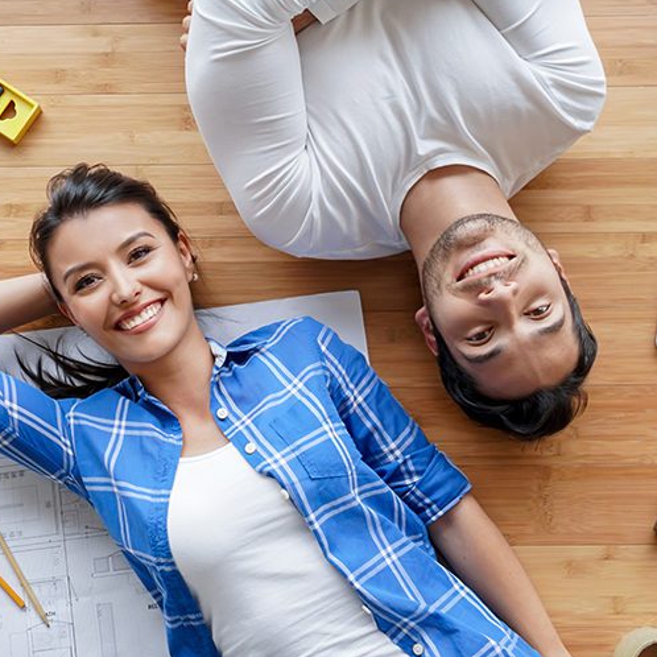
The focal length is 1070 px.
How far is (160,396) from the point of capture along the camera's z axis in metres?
1.57

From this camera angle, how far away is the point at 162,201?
174cm

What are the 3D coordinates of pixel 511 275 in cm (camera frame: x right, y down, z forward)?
(24, -7, 139)

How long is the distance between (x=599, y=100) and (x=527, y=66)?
0.13 m

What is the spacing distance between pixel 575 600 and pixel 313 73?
0.92m

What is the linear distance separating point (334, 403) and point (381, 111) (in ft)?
1.43

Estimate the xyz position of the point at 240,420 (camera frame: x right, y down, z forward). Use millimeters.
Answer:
(-125, 130, 1542)

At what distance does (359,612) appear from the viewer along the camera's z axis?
1557mm

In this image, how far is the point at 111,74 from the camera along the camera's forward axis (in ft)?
5.71

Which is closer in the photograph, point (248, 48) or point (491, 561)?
point (248, 48)

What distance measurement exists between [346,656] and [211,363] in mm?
456

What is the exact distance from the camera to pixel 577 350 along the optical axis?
148cm

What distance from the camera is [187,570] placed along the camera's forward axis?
1.51 meters

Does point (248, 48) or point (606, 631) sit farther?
point (606, 631)

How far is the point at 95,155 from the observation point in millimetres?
1739

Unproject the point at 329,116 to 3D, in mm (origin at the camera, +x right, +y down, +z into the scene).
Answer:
(1, -299, 1491)

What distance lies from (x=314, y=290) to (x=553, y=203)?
42 centimetres

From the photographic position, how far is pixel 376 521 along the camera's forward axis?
5.10 ft

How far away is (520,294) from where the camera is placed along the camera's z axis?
4.56 ft

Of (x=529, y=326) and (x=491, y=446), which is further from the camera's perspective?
(x=491, y=446)

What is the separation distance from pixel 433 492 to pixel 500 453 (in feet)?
0.57
